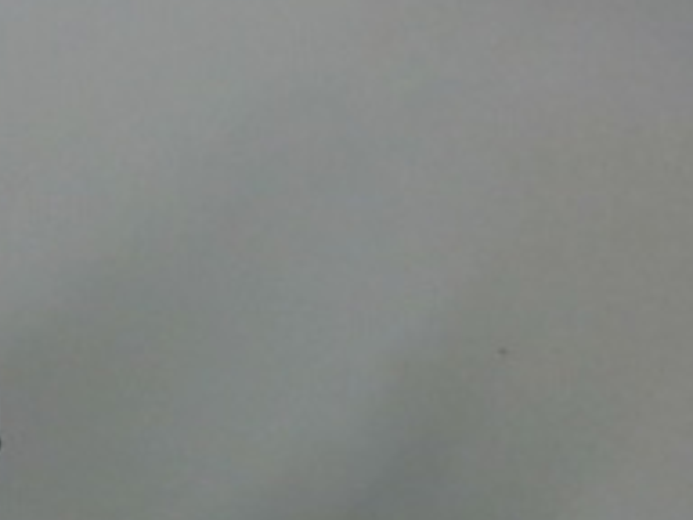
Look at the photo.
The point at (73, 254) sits 208 mm from the camera.
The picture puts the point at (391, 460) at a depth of 178 mm.
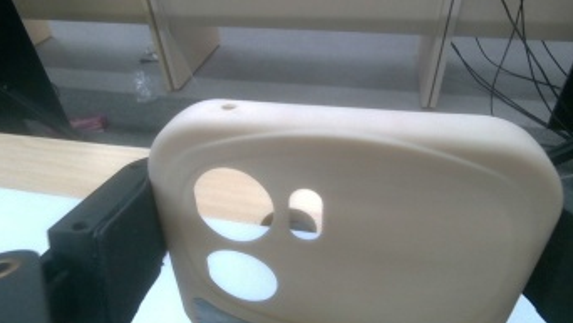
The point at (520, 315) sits 240 mm from the camera.
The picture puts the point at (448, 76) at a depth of 1738 mm.
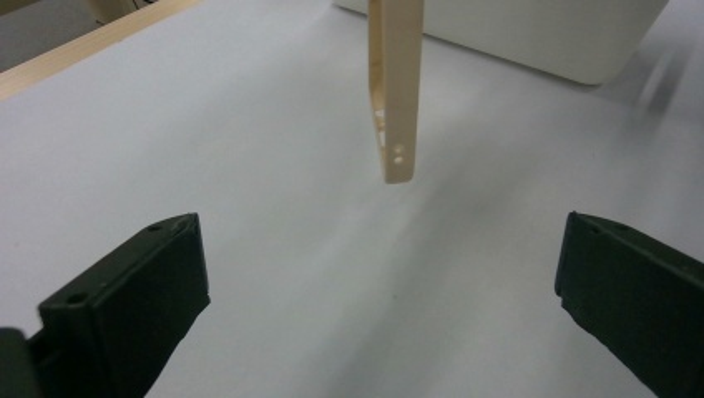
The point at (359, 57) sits 312 mm from the camera.
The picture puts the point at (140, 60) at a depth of 327 mm.
